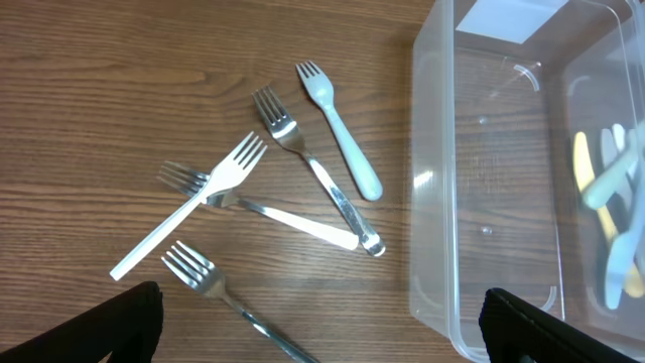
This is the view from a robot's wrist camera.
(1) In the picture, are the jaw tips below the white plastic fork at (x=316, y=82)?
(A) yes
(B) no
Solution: A
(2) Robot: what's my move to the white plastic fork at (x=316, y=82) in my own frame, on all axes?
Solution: 0.007 meters left, 0.018 meters up, 0.268 meters forward.
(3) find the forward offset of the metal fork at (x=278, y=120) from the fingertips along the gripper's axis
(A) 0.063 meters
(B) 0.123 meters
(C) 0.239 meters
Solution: C
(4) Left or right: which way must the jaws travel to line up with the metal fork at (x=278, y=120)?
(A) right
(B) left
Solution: B
